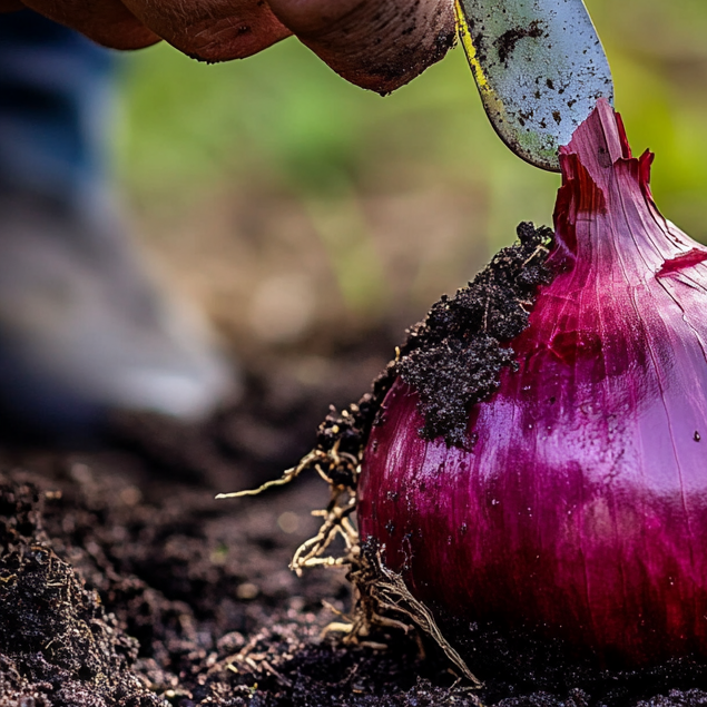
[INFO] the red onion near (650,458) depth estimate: 26.0 cm.
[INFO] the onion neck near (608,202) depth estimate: 28.4 cm.
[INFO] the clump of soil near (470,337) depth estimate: 27.9 cm.
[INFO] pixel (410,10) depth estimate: 27.3 cm.
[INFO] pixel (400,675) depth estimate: 28.9 cm.
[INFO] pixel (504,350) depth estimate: 27.2 cm.
